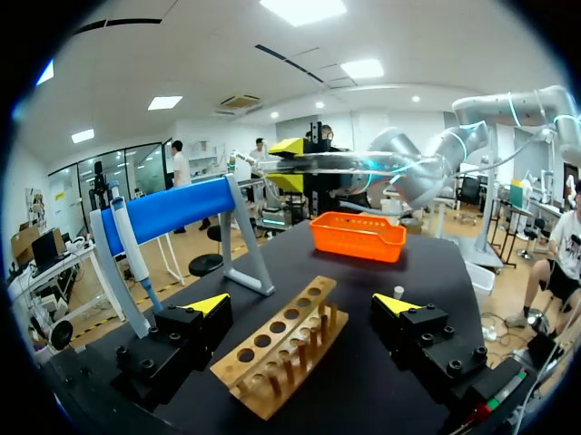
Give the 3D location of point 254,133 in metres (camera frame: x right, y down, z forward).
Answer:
(-1.442, -2.965, 5.499)

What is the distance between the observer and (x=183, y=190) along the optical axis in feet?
0.943

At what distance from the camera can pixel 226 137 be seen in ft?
15.449

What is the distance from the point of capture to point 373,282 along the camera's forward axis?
0.435m

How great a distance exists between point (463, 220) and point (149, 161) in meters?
7.868

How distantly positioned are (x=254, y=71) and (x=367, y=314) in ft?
10.859

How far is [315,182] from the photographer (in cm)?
25.8

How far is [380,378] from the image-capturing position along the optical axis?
199 mm

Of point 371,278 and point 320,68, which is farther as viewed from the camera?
point 320,68

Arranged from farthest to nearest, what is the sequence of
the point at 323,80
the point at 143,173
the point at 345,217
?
the point at 143,173 → the point at 323,80 → the point at 345,217

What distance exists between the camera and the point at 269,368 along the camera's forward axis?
0.225 m

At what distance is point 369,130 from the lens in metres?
4.471

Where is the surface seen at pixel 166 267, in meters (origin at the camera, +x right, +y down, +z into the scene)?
(-1.565, 0.481, 1.833)

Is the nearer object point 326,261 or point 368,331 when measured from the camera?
point 368,331

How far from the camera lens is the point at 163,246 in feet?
8.714

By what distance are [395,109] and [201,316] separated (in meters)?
5.607

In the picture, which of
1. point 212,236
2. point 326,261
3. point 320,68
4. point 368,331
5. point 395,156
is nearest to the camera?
point 395,156

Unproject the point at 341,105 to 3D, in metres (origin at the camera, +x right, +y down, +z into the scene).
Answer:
(1.072, -3.129, 4.174)

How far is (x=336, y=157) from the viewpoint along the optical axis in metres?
0.170

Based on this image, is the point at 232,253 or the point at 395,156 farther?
the point at 232,253

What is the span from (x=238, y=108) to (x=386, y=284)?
4969 millimetres

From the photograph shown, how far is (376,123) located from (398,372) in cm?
539.3

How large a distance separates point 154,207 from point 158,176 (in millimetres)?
5930
